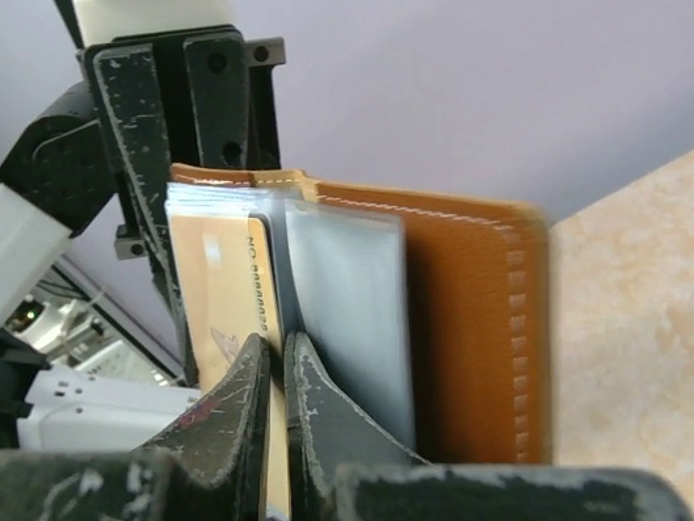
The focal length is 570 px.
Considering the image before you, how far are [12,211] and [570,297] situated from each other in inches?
19.98

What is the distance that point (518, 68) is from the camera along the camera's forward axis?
2.096ft

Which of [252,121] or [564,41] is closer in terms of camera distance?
[252,121]

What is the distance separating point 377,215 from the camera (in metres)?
0.11

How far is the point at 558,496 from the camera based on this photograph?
33 mm

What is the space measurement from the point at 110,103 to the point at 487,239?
15.8cm

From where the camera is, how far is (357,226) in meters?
0.11

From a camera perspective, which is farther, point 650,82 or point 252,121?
point 650,82

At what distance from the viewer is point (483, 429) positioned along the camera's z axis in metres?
0.11

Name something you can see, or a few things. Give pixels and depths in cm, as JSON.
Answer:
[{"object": "holder", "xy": [480, 328], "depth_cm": 10.7}, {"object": "gold credit card", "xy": [218, 276], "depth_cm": 15.2}]

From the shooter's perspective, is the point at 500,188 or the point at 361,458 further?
the point at 500,188

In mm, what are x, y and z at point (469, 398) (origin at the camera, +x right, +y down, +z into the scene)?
(23, 27, 112)

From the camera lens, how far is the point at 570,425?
0.49 meters

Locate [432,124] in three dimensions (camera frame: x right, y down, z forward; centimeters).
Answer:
(9.6, -15.7, 66.6)

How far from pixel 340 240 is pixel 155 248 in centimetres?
13.4

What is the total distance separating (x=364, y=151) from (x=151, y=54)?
49.0cm

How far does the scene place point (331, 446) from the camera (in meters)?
0.08

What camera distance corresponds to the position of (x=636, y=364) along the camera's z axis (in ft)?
1.64
